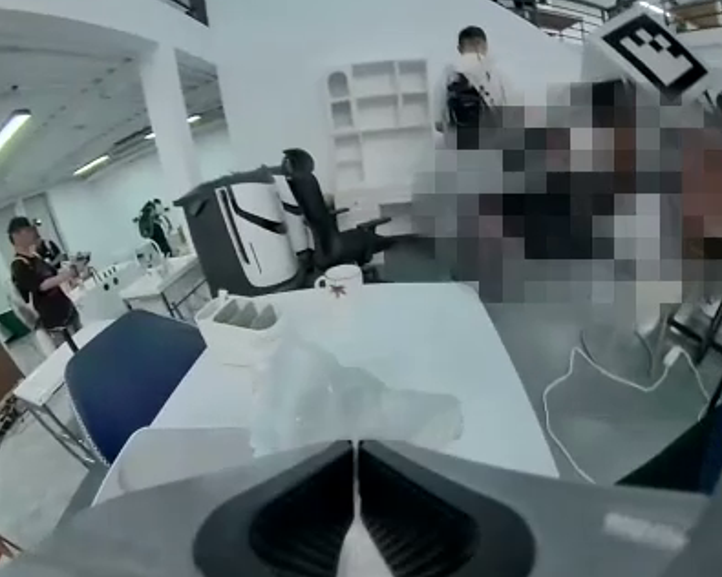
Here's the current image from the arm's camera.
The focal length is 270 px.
Length of the straight line joining point <377, 291> and the box at <180, 459> in centimeters?
=> approximately 53 cm
Range to the box at <180, 459> in centimeters?
=> approximately 28 cm
If I drew a straight line from point <212, 375> to point <379, 50>, how long would it be in centimeters?
=> approximately 290 cm
Checking: how far is point <304, 161> from point <242, 70> in centimeters?
=> approximately 182 cm
Is it point <379, 50> or point <304, 161> that's farther from the camera?
=> point <379, 50>
